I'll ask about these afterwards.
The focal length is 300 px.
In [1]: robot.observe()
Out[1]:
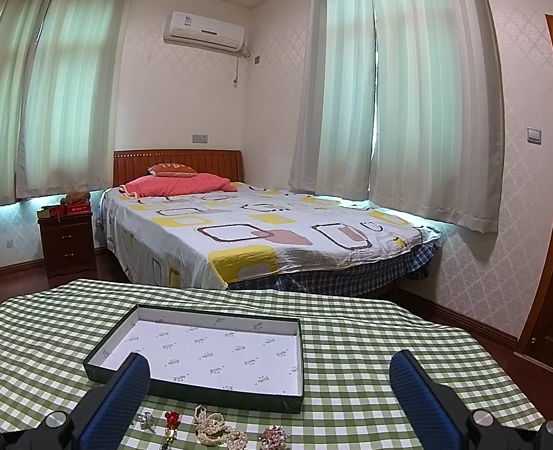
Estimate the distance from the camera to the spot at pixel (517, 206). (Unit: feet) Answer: 4.1
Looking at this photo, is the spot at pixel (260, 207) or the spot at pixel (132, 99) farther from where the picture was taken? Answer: spot at pixel (132, 99)
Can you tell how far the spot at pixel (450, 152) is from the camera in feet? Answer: 4.9
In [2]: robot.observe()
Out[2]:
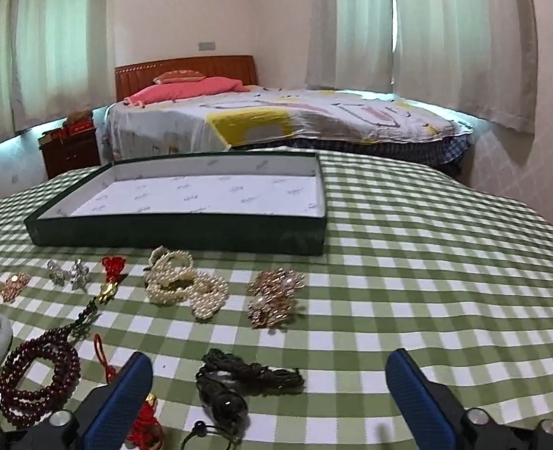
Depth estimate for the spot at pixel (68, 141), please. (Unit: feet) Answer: 5.7
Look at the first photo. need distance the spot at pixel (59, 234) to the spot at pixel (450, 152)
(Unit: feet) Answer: 8.9
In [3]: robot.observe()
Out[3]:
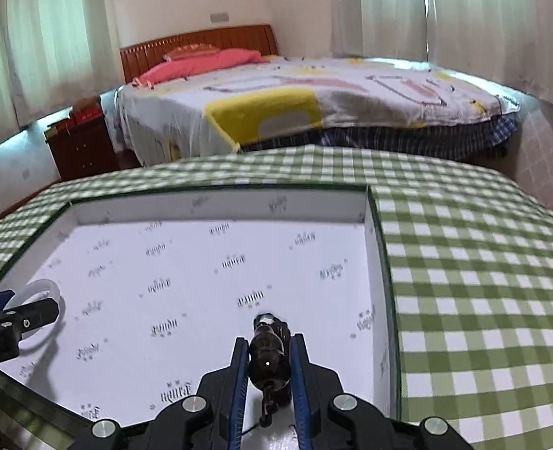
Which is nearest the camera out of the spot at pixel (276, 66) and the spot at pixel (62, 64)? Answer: spot at pixel (276, 66)
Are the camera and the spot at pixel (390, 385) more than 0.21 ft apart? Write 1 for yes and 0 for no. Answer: 1
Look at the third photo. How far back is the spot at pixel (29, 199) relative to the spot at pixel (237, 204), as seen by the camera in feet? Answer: 5.3
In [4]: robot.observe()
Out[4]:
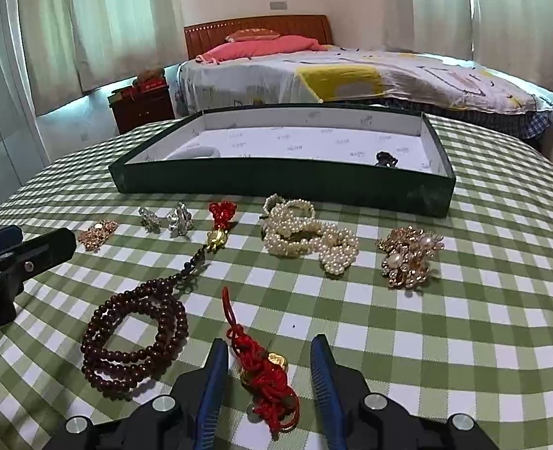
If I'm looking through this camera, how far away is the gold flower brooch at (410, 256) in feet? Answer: 0.5
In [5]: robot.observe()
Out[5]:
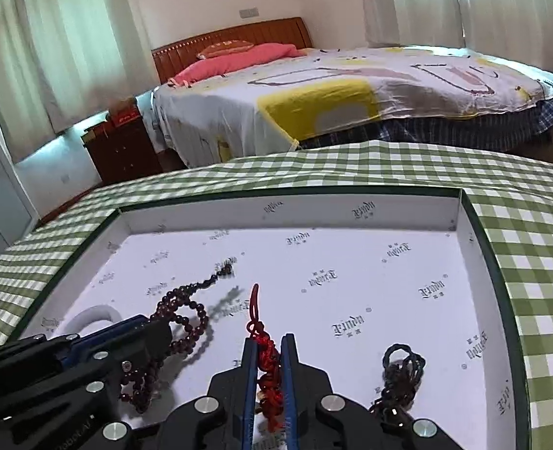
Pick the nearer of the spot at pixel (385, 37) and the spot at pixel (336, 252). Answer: spot at pixel (336, 252)
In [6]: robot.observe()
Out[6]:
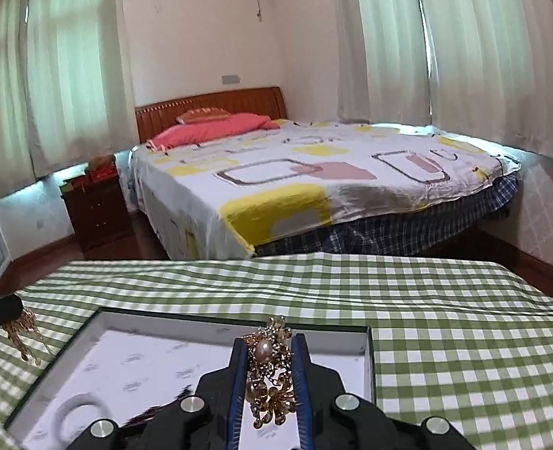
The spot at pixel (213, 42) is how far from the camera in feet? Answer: 7.6
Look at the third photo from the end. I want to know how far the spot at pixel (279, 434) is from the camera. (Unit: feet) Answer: 0.3
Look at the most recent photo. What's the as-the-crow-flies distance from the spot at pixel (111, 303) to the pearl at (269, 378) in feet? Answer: 1.2
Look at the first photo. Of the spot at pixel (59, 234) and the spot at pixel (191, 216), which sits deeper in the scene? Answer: spot at pixel (59, 234)
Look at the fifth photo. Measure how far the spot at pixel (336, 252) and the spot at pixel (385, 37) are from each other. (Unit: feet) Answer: 6.6
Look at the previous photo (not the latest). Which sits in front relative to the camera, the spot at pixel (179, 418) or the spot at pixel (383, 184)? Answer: spot at pixel (179, 418)
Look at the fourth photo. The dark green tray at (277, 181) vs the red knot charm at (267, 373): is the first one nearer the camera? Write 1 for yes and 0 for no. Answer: 0
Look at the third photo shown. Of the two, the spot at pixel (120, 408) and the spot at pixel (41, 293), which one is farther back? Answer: spot at pixel (41, 293)
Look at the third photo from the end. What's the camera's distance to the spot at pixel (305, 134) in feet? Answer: 1.2
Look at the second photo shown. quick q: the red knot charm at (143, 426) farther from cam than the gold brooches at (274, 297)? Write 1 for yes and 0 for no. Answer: 0
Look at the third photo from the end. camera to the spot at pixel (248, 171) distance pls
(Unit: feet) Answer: 0.8
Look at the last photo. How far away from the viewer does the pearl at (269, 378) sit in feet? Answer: 0.4
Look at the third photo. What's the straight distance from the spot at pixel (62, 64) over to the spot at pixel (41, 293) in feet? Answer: 7.8
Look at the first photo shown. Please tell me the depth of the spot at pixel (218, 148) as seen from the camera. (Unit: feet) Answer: 10.1
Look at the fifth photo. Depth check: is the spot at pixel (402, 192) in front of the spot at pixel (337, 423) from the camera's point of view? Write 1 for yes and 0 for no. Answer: 0
